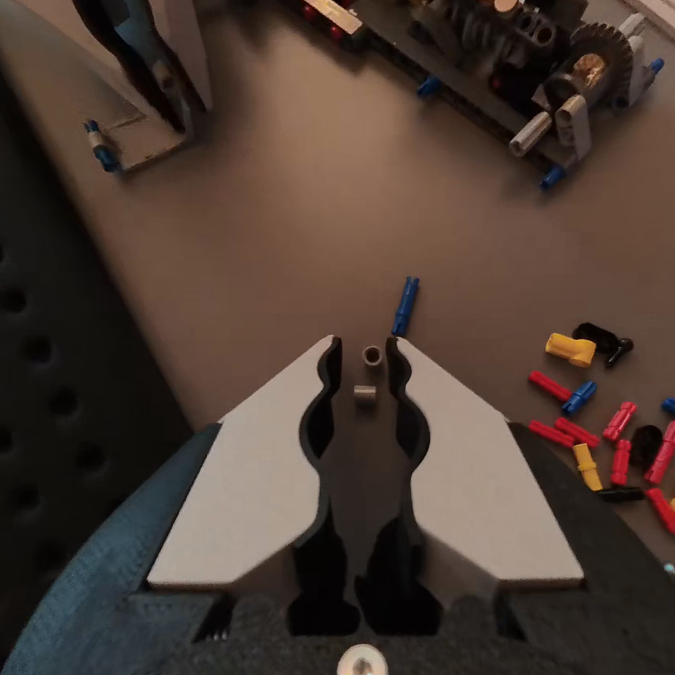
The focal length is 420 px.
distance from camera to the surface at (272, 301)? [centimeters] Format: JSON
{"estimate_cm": 17.1}
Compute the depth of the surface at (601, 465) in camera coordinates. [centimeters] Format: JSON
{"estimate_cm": 13.6}
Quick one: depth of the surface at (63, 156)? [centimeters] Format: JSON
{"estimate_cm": 20.3}
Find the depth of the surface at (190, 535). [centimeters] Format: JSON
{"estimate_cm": 6.9}
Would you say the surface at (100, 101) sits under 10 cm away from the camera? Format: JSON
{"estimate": false}
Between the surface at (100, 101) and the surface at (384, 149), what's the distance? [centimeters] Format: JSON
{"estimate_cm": 13.0}
